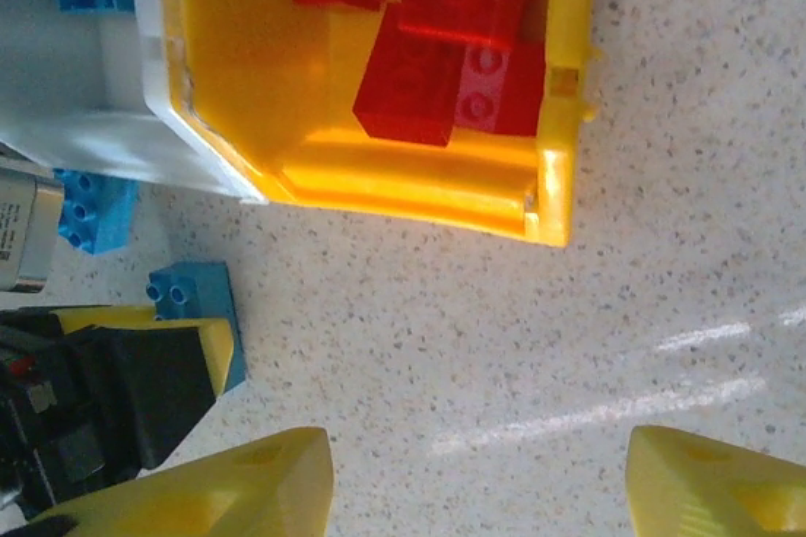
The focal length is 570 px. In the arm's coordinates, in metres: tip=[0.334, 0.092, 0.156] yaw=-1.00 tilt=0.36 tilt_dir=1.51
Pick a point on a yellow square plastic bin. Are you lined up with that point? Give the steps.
Yellow square plastic bin: pixel (409, 171)
Going straight down, the gripper lands at: (583, 243)
Error right in the picture ≈ -0.055 m
Error up in the picture ≈ 0.032 m
Picture right, in the arm's axes = (cos(yaw), sin(yaw)) = (cos(-1.00), sin(-1.00)) = (0.540, -0.841)
Picture up, in the arm's axes = (-sin(yaw), cos(yaw)) = (0.841, 0.540)
Move = error right × picture right + error up × picture up = -0.055 × (0.540, -0.841) + 0.032 × (0.841, 0.540) = (-0.003, 0.064) m
New position = tip + move = (0.334, 0.092) + (-0.003, 0.064) = (0.331, 0.156) m
Distance to move = √((-0.003)² + 0.064²) = 0.064 m
Lined up (within 0.02 m)? 0.064 ≥ 0.02, so no
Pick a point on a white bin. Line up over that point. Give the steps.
White bin: pixel (73, 91)
Going straight down, the gripper lands at: (583, 243)
Error right in the picture ≈ -0.220 m
Error up in the picture ≈ 0.062 m
Picture right, in the arm's axes = (cos(yaw), sin(yaw)) = (cos(-1.00), sin(-1.00)) = (0.540, -0.841)
Picture up, in the arm's axes = (-sin(yaw), cos(yaw)) = (0.841, 0.540)
Move = error right × picture right + error up × picture up = -0.220 × (0.540, -0.841) + 0.062 × (0.841, 0.540) = (-0.067, 0.218) m
New position = tip + move = (0.334, 0.092) + (-0.067, 0.218) = (0.267, 0.310) m
Distance to move = √((-0.067)² + 0.218²) = 0.228 m
Lined up before the move (within 0.02 m)? 0.228 ≥ 0.02, so no
